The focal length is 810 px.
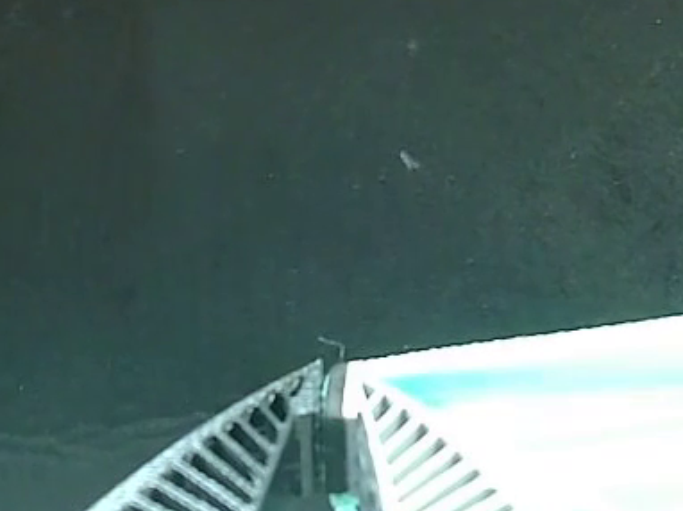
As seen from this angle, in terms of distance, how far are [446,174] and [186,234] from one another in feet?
0.327

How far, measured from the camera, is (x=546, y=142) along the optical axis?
28.5cm

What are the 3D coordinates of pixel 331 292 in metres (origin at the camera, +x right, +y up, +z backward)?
(-0.003, -0.013, -0.290)

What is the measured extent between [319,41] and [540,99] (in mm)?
88

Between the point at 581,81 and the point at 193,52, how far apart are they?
0.150 m

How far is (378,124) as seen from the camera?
0.304 m

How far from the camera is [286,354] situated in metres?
0.288

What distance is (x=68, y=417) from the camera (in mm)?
299

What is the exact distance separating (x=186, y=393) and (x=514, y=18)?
18.3cm

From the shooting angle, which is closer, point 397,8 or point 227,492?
point 227,492

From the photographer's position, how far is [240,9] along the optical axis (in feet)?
1.058

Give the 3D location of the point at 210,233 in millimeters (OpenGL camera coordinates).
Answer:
(-49, 8, -307)

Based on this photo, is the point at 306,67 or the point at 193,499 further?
the point at 306,67

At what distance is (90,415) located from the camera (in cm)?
29.7

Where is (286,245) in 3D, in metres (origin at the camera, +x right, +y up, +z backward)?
(-0.020, 0.004, -0.299)

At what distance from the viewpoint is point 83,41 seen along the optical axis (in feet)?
1.085

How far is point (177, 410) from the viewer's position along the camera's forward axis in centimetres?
29.1

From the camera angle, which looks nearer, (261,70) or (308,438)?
(308,438)

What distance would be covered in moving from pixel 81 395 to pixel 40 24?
0.487 feet

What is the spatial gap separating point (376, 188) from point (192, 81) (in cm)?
8.7

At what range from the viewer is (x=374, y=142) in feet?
0.990
